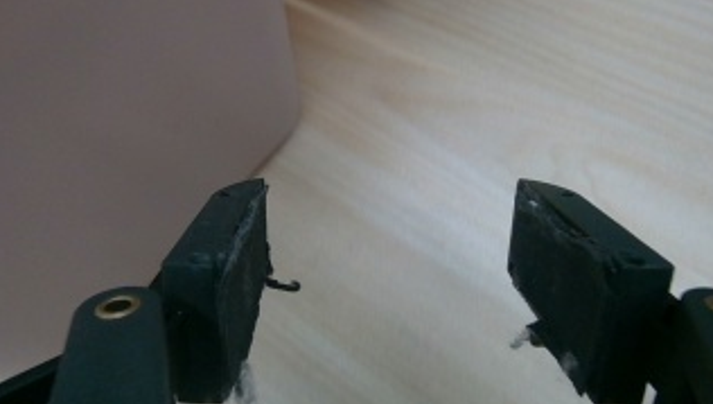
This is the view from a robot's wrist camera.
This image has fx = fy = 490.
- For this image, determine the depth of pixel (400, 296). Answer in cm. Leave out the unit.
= 17.2
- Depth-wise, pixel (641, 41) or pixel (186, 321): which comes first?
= pixel (186, 321)
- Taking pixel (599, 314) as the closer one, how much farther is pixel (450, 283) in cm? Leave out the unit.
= 10.3
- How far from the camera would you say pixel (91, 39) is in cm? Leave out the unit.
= 10.1
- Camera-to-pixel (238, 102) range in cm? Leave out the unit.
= 15.8
